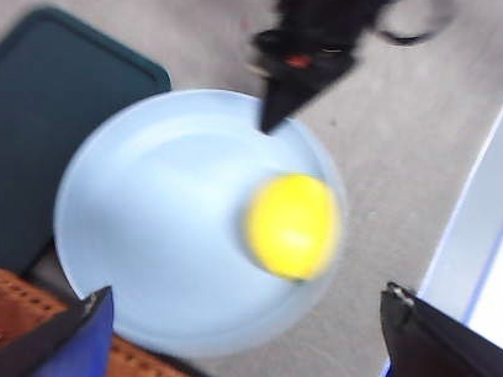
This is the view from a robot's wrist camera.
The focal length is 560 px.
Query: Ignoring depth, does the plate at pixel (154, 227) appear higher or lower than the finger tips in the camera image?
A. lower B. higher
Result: B.
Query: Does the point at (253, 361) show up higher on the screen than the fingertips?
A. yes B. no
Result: B.
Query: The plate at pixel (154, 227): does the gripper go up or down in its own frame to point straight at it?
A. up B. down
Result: B.
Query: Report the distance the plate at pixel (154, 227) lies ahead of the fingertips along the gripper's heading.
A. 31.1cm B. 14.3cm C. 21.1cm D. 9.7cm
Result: A.
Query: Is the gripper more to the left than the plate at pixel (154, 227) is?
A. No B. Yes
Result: A.
